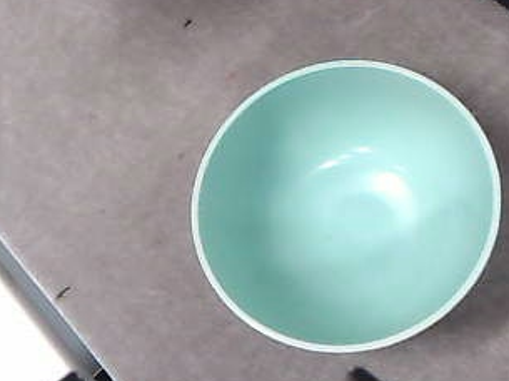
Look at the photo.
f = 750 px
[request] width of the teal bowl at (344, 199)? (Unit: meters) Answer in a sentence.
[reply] The physical width of the teal bowl at (344, 199) comes out to 0.118 meters.
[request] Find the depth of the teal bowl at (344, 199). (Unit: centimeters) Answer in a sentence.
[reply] The distance from the camera to the teal bowl at (344, 199) is 34.8 centimeters.
